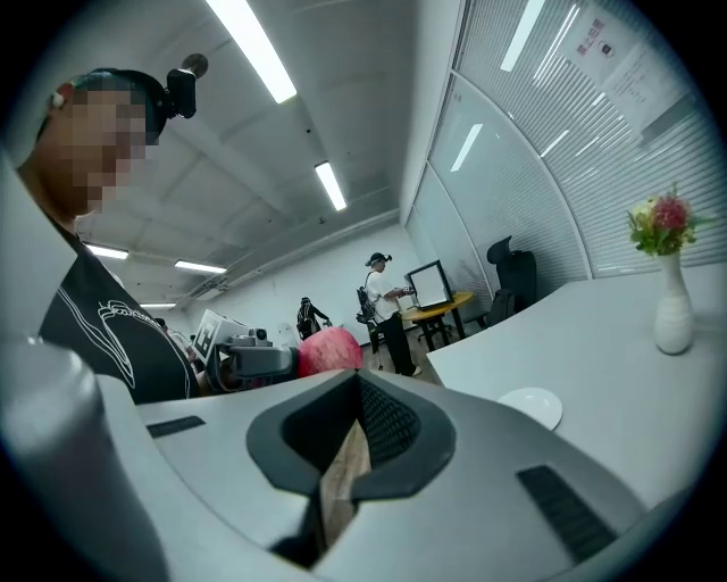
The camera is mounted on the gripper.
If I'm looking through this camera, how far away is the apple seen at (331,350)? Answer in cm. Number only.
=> 16.0
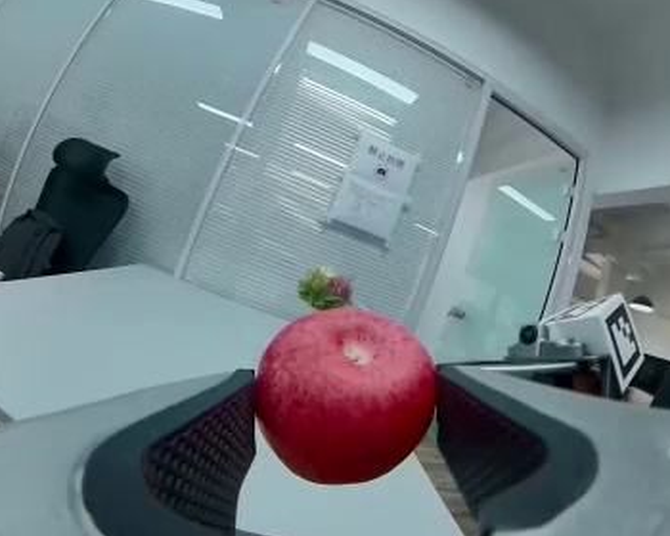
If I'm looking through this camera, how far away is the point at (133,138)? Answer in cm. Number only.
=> 115.1
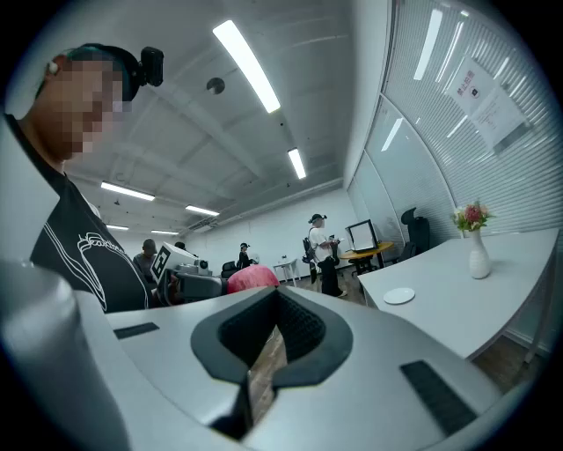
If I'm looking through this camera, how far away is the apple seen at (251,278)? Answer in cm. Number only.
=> 15.4
